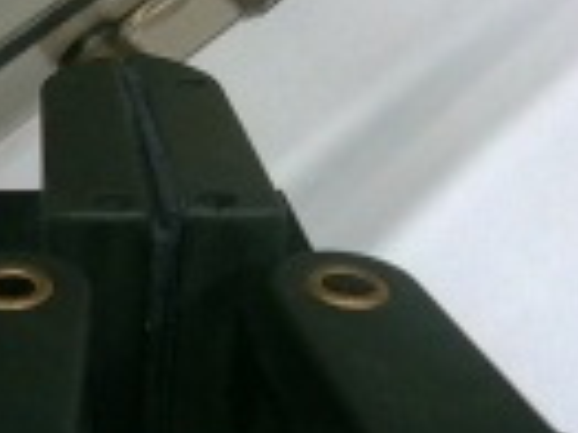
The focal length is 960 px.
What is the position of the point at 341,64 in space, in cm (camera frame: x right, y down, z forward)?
(1.1, -3.5, 22.7)

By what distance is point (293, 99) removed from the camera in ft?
0.728

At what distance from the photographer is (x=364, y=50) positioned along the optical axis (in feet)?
0.753

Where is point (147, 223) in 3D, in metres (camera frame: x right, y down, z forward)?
(-0.012, 0.001, 0.083)

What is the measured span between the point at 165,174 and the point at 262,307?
18 mm

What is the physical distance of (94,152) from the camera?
9.3 centimetres

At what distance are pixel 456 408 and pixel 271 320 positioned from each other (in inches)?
0.63

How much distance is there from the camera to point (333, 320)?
0.077 m

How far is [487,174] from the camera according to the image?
0.226 m

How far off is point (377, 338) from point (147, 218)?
22mm

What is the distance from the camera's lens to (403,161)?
8.77 inches

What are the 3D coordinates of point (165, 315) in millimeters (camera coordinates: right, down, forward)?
(-11, 9, 86)

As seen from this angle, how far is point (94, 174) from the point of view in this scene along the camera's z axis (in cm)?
8.8

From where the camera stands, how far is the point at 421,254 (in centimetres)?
21.7

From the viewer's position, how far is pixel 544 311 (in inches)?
8.63
